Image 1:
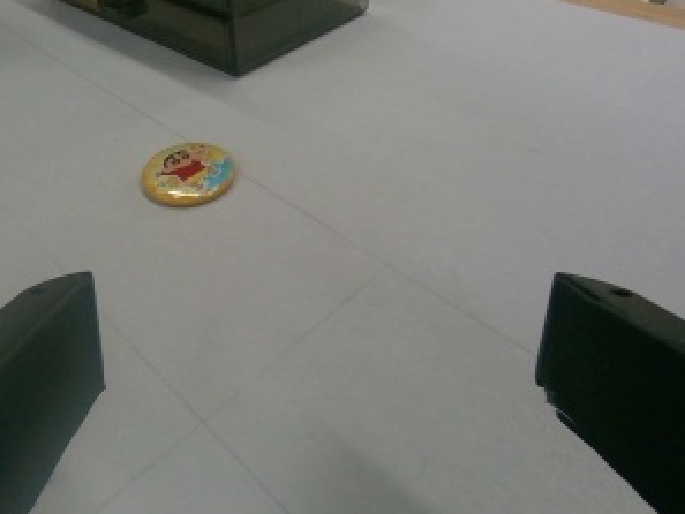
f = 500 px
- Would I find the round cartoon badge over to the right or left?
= left
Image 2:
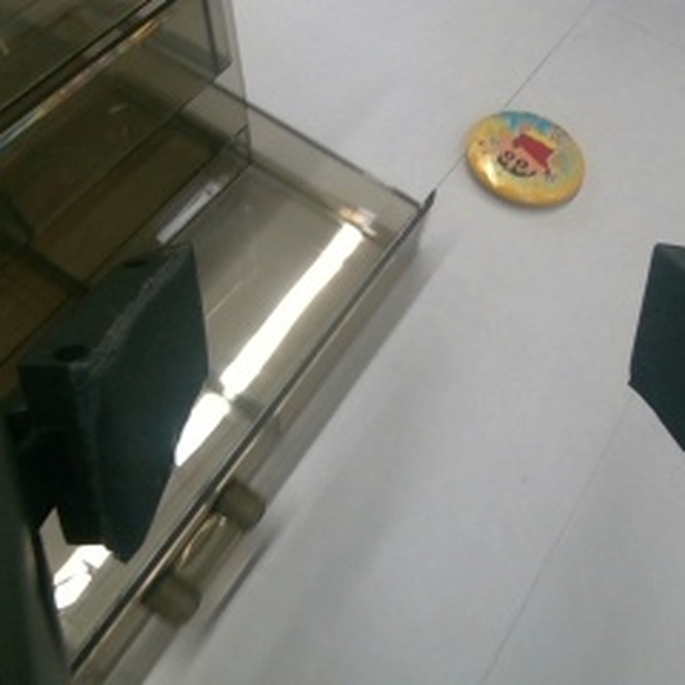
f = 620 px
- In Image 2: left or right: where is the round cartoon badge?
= right
